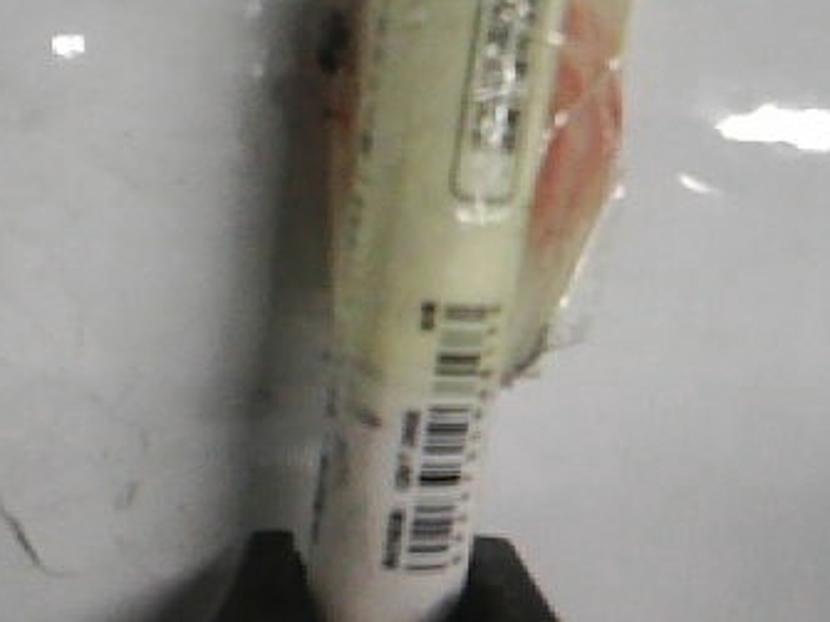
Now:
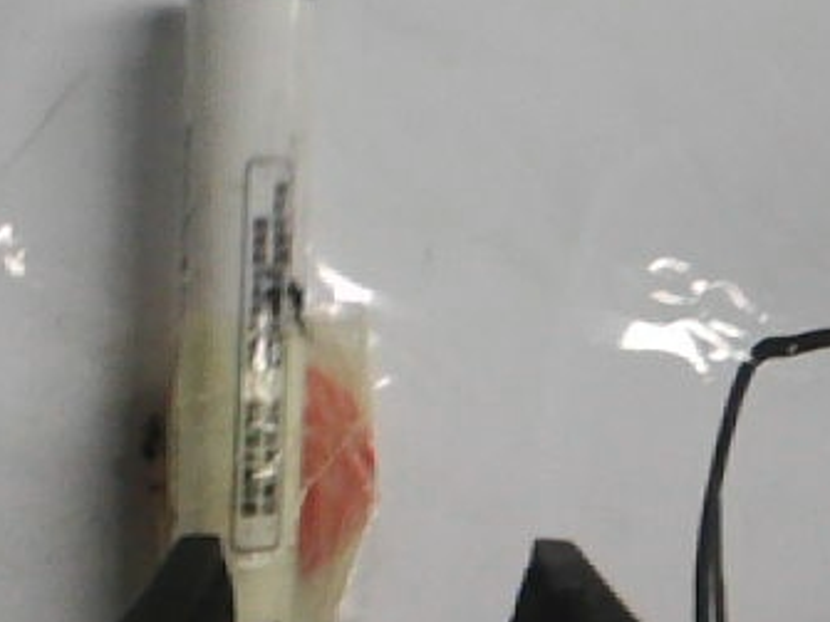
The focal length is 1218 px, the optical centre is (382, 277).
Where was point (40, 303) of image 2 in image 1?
out of view
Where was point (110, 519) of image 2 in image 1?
[260, 136]
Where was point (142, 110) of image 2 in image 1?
out of view
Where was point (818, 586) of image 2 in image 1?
out of view
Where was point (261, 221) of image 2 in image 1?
out of view
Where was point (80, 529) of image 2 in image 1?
[221, 144]
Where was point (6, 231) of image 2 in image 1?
out of view
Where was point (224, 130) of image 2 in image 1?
out of view
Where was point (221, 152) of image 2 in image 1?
out of view
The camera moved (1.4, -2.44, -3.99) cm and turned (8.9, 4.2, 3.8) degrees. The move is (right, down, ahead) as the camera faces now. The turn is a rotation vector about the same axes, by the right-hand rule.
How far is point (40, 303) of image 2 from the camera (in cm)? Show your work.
In image 1: out of view, so can't triangulate
Estimated depth ~ 14.5 cm
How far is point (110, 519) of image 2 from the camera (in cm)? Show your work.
In image 1: (260, 136)
Lens distortion: small
With the camera's turn undone = (260, 136) rotated by (-8.9, -4.2, -3.8) degrees = (167, 337)
Disparity in y = 337 - 519 = -182 px
Pixels from centre = 337 - 277 = 60 px
Depth = (focal length * move down - pixels from centre * move ahead) / disparity = (1218 * (-2.44) - 60 * (-3.99)) / (-182) = (-2971.92 - (-239.4)) / (-182) = -2732.52 / (-182) = 15.0 cm
